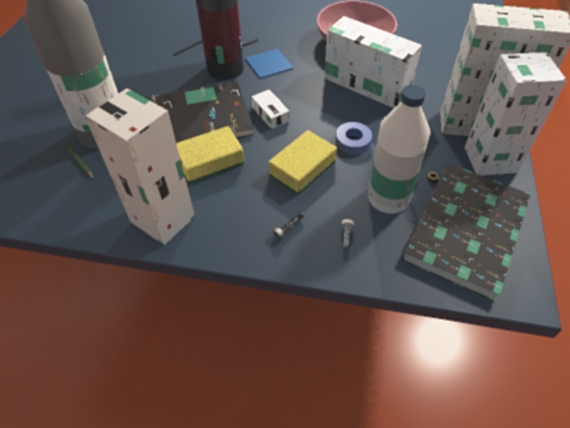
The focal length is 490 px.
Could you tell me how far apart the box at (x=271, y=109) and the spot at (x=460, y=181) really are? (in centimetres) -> 36
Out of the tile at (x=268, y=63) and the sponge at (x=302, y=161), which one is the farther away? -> tile
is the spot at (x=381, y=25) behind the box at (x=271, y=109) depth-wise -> Yes.
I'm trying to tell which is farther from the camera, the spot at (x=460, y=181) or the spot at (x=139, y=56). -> spot at (x=139, y=56)
